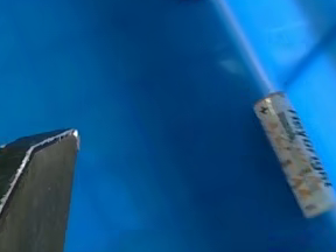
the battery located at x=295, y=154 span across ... 1.3 cm
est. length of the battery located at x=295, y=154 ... 4.6 cm
